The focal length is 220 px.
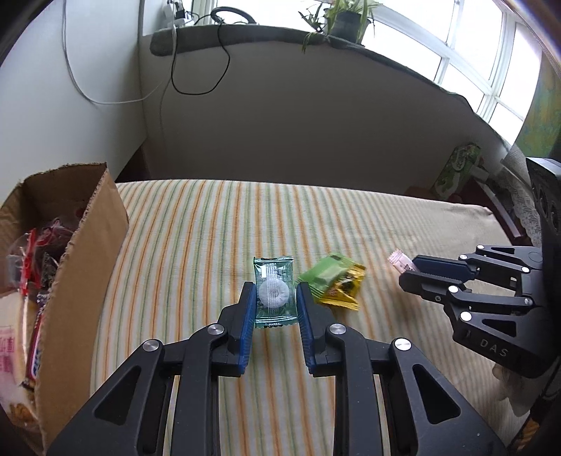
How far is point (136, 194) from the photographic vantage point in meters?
0.186

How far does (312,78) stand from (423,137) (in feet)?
1.462

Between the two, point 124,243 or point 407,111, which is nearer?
point 124,243

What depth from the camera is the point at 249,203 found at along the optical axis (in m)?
0.199

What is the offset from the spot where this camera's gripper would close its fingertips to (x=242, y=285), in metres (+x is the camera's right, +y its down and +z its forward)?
(-0.024, 0.002, 0.017)

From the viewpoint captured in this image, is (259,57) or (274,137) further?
(274,137)

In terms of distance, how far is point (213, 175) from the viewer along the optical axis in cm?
63.9

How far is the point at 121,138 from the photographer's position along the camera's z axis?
0.374 meters

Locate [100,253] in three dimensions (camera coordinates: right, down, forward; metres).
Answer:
(-0.121, 0.014, 0.111)

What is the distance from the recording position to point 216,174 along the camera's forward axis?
0.637 metres

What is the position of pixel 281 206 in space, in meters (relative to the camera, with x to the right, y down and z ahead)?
(0.004, -0.025, 0.203)

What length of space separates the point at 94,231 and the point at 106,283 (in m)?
0.044

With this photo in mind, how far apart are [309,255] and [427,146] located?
29.71 inches

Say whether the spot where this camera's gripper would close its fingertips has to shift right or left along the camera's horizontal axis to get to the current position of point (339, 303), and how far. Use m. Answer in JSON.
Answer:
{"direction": "right", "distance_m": 0.043}

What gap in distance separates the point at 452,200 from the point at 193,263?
36.87 inches

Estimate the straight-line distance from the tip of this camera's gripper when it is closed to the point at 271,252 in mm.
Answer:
43

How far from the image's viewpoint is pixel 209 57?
369 millimetres

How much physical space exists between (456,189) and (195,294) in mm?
944

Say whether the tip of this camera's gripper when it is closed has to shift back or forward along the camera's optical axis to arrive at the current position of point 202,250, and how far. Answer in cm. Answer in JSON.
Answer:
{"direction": "forward", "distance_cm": 2.9}

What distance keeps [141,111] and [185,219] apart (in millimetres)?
504

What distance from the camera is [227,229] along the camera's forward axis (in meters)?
0.175

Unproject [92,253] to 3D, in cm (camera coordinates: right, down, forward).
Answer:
(-11.7, 1.3, 9.9)

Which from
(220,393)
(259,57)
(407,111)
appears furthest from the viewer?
(407,111)

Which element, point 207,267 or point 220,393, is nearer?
point 220,393

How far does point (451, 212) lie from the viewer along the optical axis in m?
0.253

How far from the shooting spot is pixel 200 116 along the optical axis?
1.589 feet

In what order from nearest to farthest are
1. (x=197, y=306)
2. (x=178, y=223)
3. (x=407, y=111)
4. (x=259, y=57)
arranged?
1. (x=197, y=306)
2. (x=178, y=223)
3. (x=259, y=57)
4. (x=407, y=111)
